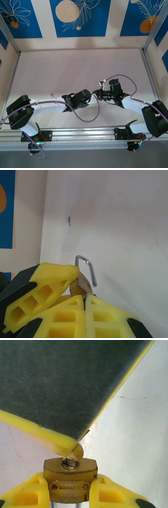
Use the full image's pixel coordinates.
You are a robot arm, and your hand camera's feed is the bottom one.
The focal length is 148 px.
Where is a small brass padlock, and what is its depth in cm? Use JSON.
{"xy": [70, 471], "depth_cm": 7.8}
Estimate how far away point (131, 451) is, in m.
0.149
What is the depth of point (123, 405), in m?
0.156
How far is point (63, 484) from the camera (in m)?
0.078
